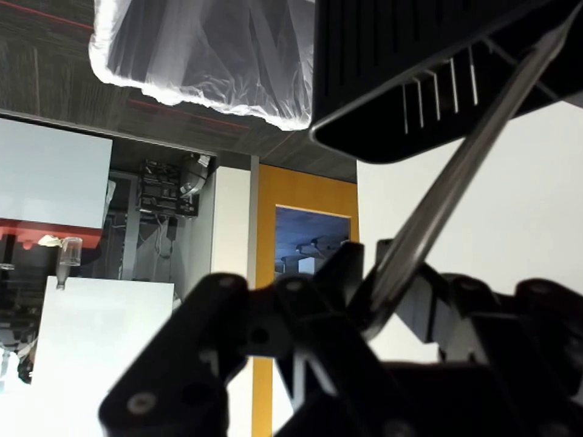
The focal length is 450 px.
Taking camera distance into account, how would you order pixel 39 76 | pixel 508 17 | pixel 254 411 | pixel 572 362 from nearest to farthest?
pixel 572 362
pixel 508 17
pixel 39 76
pixel 254 411

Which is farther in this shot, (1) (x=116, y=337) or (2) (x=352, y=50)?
(1) (x=116, y=337)

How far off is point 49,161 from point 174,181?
76.1 centimetres

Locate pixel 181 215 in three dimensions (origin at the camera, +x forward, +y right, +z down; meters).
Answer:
(2.933, -0.726, -0.018)

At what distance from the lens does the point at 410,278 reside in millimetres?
140

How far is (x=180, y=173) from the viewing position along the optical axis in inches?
113.31

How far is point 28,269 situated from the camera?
2.595 meters

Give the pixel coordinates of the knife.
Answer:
(448, 197)

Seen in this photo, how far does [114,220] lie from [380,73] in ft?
10.513

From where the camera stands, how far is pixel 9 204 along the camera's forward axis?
2.191m

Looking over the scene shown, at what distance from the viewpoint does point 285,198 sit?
9.673 feet

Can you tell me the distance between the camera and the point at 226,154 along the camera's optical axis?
8.945 ft

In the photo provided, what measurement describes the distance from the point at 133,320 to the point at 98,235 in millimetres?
660

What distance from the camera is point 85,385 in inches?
100.13

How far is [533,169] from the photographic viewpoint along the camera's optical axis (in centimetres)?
65.9

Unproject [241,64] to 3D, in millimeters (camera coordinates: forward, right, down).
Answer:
(736, -83, -254)

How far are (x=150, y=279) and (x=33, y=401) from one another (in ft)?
4.222

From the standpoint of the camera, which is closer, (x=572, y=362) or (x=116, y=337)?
(x=572, y=362)
